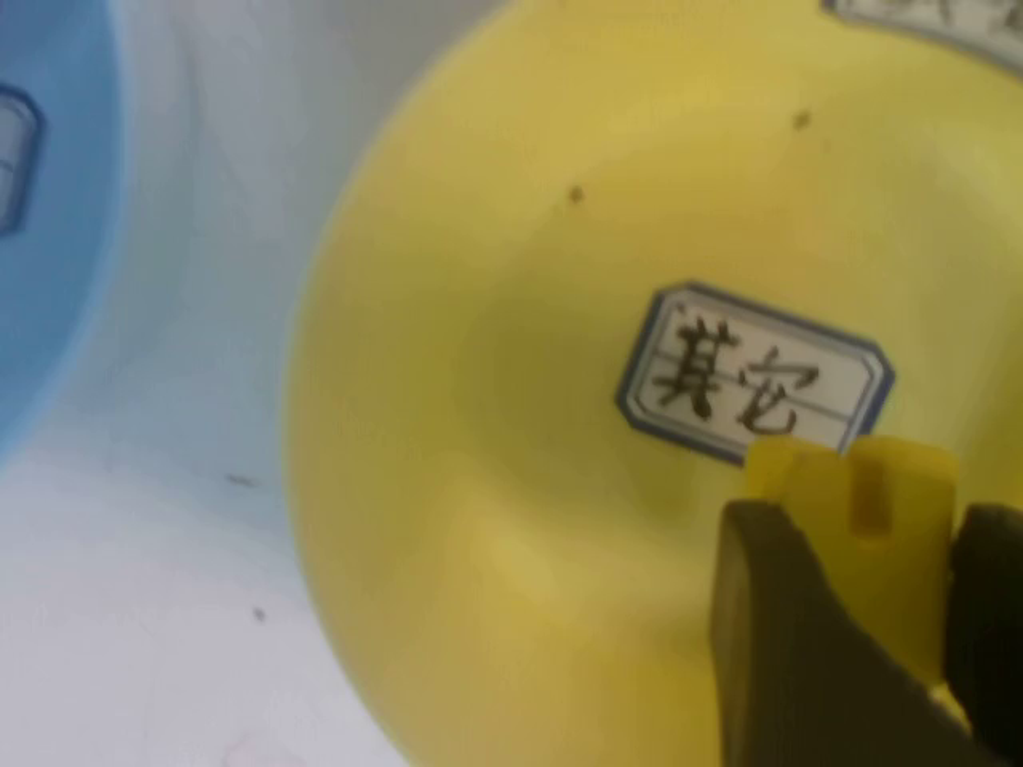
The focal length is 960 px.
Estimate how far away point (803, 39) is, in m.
0.12
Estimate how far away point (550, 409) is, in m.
0.15
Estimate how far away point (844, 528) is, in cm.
11.6
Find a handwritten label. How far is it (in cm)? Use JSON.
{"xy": [752, 385], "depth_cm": 14.8}
